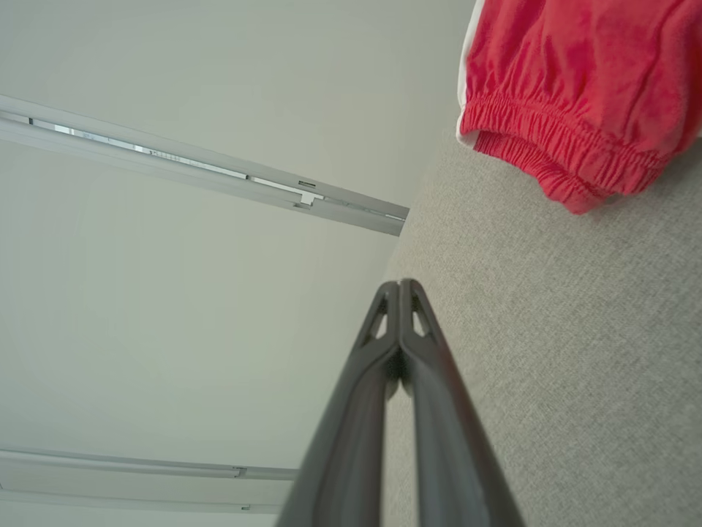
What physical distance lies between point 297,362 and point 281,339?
3.69 inches

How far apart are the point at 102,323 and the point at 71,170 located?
0.368 meters

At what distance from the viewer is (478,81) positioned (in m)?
0.193

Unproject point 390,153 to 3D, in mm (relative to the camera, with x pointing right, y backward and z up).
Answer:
(83, -739, 225)

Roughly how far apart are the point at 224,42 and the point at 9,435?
1.208 meters

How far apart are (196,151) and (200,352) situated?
51.7cm

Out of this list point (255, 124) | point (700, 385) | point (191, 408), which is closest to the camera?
point (700, 385)

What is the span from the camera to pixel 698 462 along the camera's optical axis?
107 millimetres

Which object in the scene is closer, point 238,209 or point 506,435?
point 506,435

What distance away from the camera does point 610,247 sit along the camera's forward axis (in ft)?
0.497

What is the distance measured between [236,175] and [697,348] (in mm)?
749

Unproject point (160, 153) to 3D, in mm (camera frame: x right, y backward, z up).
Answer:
(-358, -718, 208)

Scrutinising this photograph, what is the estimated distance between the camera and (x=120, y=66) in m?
0.645

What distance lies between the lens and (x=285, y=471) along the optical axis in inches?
50.17

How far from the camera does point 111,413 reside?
1.051 meters

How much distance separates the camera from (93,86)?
0.659 meters

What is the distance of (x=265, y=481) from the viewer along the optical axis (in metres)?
1.300

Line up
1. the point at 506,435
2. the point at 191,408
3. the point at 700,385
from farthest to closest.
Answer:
the point at 191,408 > the point at 506,435 > the point at 700,385

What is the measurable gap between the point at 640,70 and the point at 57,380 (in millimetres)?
1258

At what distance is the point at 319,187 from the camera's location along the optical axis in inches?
30.20

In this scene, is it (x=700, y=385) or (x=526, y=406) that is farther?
(x=526, y=406)

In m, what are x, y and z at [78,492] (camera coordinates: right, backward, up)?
(-0.872, -1.206, -0.733)
